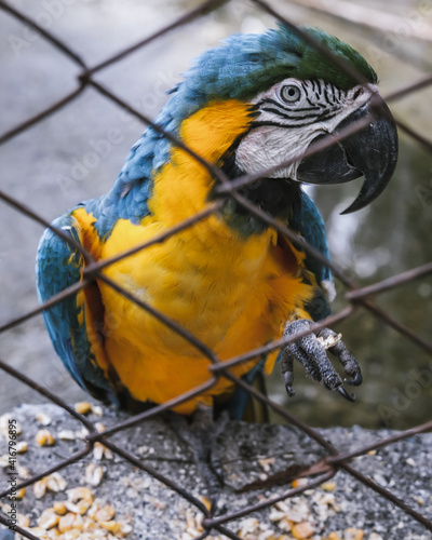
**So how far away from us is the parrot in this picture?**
That's 78.5 centimetres.

